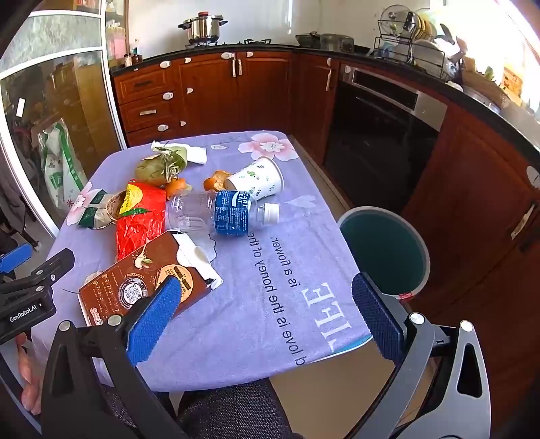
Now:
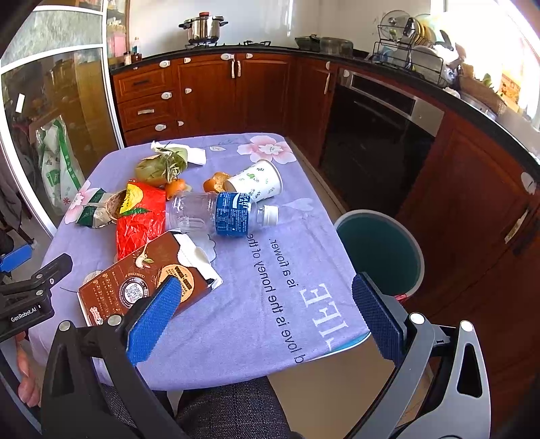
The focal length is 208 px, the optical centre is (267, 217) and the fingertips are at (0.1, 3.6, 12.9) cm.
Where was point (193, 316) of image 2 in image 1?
[194, 316]
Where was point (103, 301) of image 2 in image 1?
[103, 302]
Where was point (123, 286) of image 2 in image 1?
[122, 287]
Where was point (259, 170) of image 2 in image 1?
[259, 168]
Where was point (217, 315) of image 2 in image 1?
[217, 315]
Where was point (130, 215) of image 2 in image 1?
[130, 215]
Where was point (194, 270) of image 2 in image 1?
[193, 270]
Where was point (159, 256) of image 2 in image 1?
[158, 256]
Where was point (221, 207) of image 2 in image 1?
[220, 205]
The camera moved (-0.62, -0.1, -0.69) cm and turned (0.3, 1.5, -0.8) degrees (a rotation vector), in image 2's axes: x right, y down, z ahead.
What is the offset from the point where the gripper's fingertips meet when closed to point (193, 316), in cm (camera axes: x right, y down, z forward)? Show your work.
In image 1: (194, 316)
Lens distortion: too large to triangulate
Estimated depth ≈ 22.4 cm
Right of the camera ≈ -9.0 cm
Down from the camera ≈ 12.2 cm
From the fingertips = (right, down, depth) − fingertips = (-9.0, 12.2, 22.4) − (0.1, 3.6, 12.9) = (-9.1, 8.6, 9.5) cm
Between the fingers? no
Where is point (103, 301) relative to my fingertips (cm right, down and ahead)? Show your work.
In image 1: (103, 302)
Lens distortion: too large to triangulate
Estimated depth ≈ 18.6 cm
Right of the camera ≈ -20.7 cm
Down from the camera ≈ 10.7 cm
From the fingertips = (right, down, depth) − fingertips = (-20.7, 10.7, 18.6) − (0.1, 3.6, 12.9) = (-20.8, 7.1, 5.7) cm
Between the fingers? no
